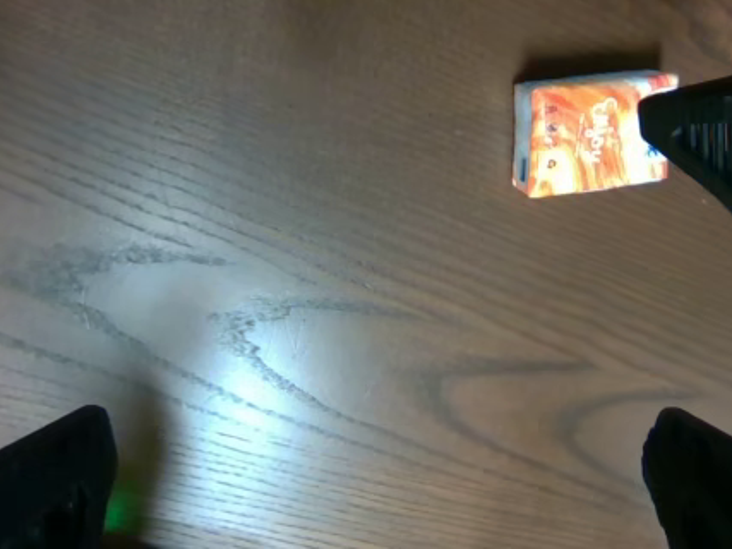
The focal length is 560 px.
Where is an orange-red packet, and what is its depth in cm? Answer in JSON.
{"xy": [585, 153], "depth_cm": 26.2}
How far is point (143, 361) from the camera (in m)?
0.289
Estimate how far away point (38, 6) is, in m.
0.233
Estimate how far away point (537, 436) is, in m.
0.344
